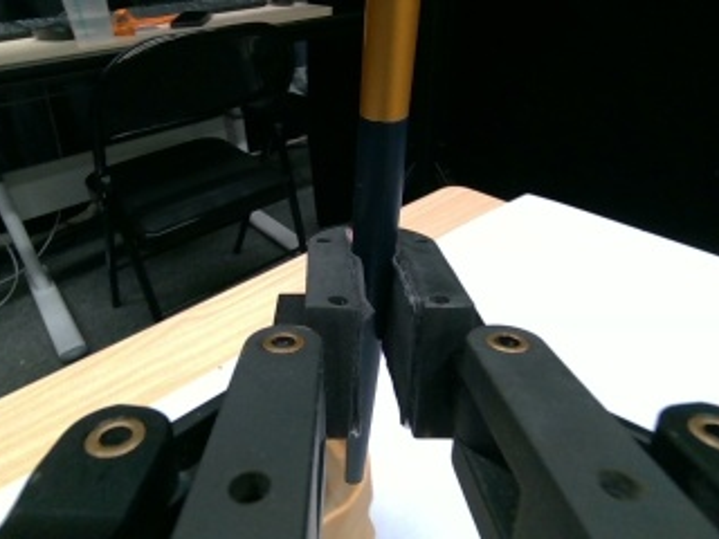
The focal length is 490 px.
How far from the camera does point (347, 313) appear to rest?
80 mm

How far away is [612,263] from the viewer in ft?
1.462

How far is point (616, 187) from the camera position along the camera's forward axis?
1016 mm

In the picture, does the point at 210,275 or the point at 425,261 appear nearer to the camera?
the point at 425,261

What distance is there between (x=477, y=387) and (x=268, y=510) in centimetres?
3.7

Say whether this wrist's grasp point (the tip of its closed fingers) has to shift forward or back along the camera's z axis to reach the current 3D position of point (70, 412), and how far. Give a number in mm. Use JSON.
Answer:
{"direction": "forward", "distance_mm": 220}

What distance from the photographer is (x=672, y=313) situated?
0.389m

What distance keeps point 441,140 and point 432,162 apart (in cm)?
7.0

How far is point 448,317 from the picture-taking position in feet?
0.266

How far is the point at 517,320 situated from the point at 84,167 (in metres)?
1.444

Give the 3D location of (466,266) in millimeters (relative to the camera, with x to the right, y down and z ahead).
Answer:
(95, -3, 444)

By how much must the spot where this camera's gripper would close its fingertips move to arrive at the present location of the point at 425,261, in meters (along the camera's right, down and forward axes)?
(0.009, -0.004, -0.016)

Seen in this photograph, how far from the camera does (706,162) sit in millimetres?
864

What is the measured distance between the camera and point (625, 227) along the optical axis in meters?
0.497

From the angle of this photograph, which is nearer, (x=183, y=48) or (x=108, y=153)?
(x=183, y=48)

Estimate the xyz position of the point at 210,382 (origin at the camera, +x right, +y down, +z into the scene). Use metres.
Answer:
(-0.103, 0.078, 0.330)

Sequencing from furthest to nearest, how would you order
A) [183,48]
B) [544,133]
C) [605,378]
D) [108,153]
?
[108,153]
[544,133]
[183,48]
[605,378]

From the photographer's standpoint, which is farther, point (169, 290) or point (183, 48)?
point (169, 290)

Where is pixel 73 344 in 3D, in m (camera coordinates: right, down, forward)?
(-0.769, 0.202, 1.263)

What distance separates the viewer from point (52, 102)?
1.425 meters

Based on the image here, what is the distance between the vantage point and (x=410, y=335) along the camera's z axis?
0.275 feet

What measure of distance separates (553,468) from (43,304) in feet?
5.423

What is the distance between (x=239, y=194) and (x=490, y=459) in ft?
3.597

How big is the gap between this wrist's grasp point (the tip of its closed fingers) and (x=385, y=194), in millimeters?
27

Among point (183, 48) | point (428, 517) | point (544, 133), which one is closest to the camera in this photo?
point (428, 517)

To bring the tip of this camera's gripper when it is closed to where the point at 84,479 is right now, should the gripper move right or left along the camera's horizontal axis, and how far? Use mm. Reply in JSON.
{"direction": "left", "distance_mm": 34}

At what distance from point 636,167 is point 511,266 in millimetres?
688
